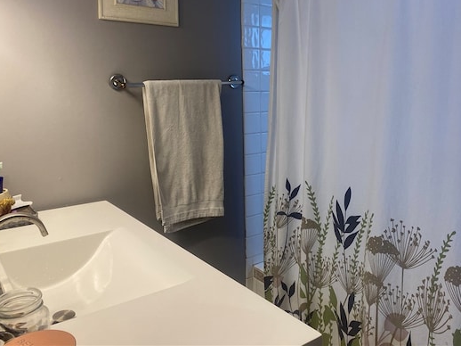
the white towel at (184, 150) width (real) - 0.34 meters
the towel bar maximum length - 0.59 meters
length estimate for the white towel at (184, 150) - 0.67 meters
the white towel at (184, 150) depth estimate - 2.47 meters
